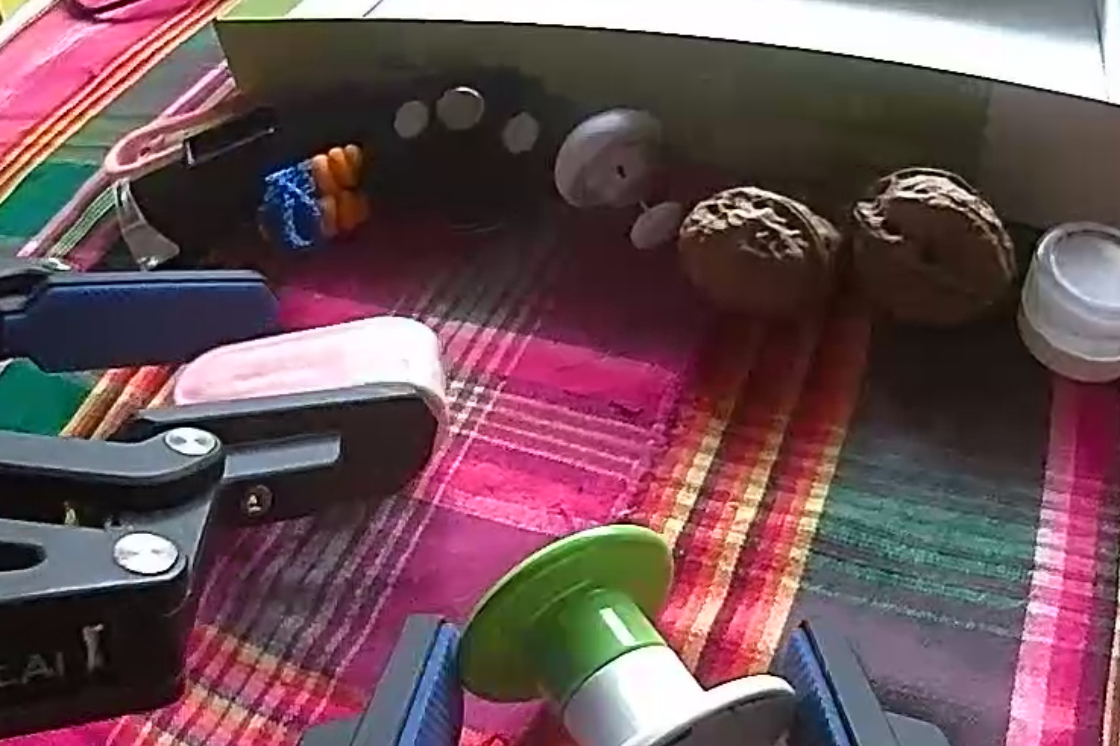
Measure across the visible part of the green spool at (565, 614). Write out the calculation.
Real size ≈ 1.6 cm
Endpoints: (531, 556), (597, 669)
Apparent size = √((597 − 531)² + (669 − 556)²) = 131 px
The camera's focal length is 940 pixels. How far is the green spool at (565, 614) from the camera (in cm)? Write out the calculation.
Depth = focal length × real size / apparent size = 940 × 1.6 / 131 = 11.5 cm
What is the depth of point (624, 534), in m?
0.115
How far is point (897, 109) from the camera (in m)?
0.182
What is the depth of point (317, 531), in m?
0.159
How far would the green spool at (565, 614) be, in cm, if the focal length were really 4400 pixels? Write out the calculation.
Depth = focal length × real size / apparent size = 4400 × 1.6 / 131 = 53.7 cm
